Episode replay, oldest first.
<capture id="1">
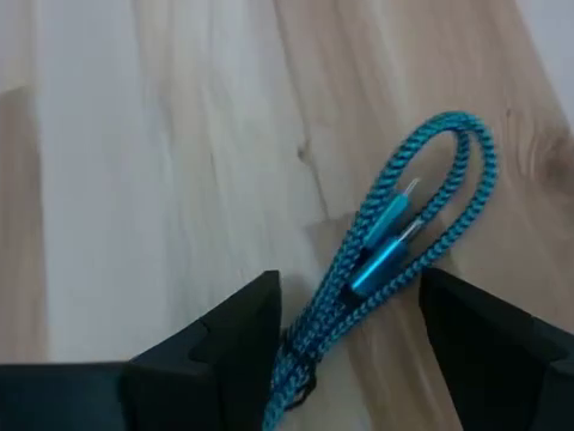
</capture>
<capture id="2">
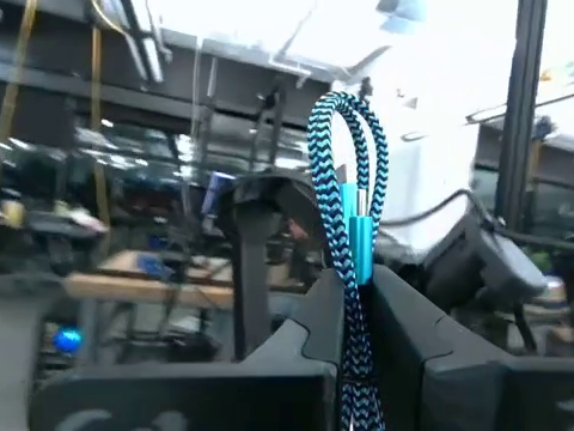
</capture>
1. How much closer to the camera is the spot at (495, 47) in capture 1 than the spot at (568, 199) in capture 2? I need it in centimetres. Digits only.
491.3
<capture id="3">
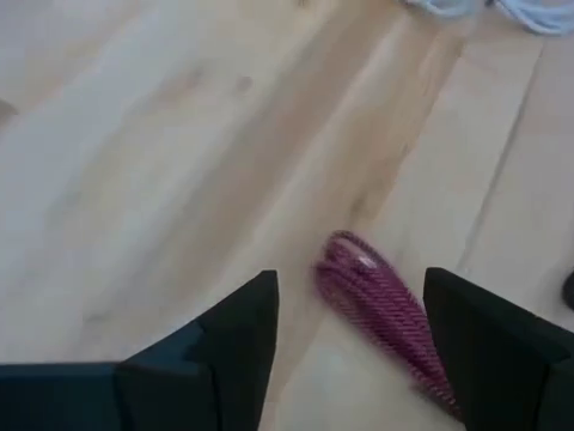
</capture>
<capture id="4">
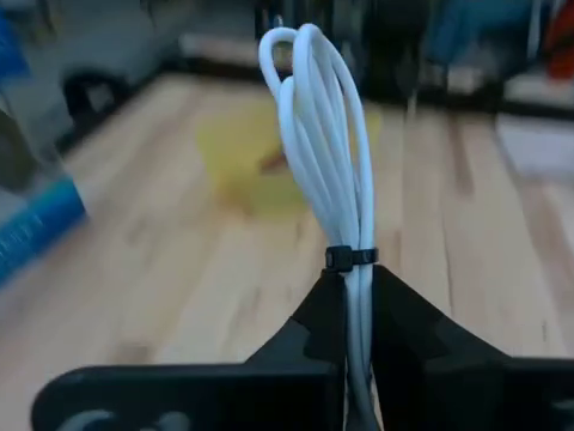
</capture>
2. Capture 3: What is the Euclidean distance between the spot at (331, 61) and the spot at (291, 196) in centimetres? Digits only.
9.5
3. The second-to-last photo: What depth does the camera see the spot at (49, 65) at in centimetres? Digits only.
22.4
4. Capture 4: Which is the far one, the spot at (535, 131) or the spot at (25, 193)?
spot at (535, 131)
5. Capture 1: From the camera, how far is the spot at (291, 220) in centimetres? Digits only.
12.2
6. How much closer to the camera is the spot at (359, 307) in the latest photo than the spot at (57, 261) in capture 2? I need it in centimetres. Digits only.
382.4
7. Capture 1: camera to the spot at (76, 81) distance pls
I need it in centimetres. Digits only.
15.3
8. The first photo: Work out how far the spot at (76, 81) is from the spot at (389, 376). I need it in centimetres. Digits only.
15.3
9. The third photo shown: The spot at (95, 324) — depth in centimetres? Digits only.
16.4
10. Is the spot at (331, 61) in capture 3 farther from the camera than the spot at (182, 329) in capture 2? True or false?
false
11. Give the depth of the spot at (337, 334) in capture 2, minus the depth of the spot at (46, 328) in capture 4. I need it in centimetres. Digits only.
-24.3
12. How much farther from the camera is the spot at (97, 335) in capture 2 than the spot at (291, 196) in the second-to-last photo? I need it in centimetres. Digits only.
144.8
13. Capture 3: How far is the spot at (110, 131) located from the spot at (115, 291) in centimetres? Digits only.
8.5
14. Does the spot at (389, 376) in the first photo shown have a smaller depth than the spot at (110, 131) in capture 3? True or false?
true
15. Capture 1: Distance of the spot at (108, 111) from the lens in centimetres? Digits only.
14.7
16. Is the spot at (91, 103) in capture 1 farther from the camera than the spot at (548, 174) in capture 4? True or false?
false
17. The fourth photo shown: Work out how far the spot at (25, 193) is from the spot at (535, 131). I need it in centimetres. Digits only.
62.6
